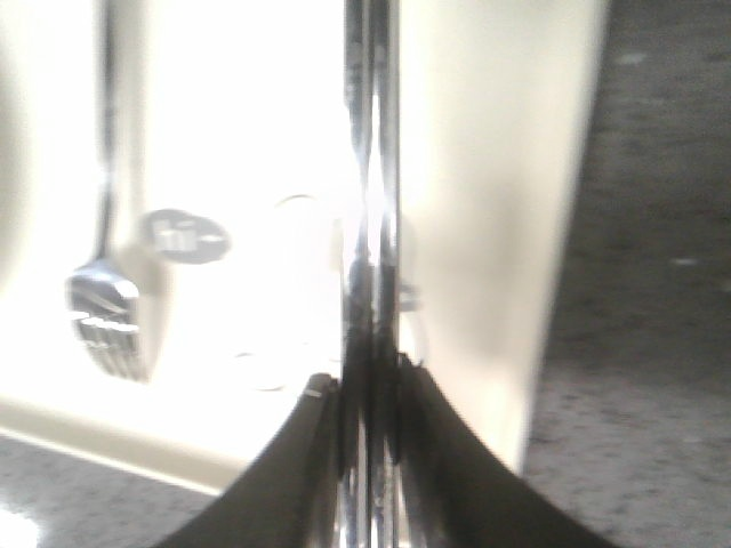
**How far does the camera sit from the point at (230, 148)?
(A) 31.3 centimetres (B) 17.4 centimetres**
B

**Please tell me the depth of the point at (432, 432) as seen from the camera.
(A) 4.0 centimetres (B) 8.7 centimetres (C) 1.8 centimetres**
B

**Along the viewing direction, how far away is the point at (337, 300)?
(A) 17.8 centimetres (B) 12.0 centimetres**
A

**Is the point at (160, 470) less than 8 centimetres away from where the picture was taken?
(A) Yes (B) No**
B

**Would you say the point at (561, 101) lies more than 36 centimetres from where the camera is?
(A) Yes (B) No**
B

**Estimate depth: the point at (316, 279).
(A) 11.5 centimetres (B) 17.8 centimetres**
B

